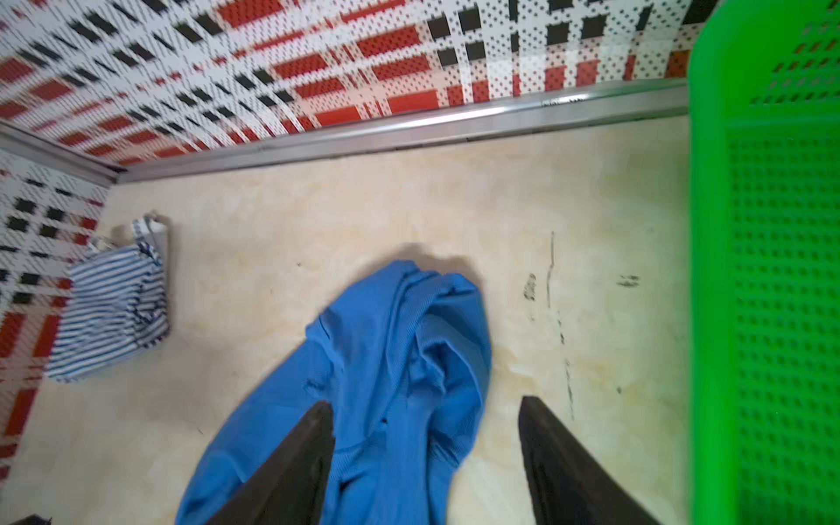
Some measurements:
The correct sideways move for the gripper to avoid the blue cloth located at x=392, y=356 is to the right.
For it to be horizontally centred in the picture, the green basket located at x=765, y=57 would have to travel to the left.
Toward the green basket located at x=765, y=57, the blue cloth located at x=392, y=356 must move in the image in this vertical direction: up.
